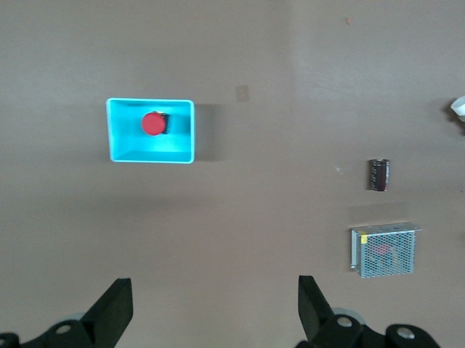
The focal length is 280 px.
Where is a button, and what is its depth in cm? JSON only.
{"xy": [151, 123], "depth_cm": 46.9}
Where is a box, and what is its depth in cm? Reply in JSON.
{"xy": [121, 135], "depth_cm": 51.9}
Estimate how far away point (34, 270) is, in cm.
61.3
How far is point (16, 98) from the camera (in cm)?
53.0
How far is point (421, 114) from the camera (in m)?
0.547
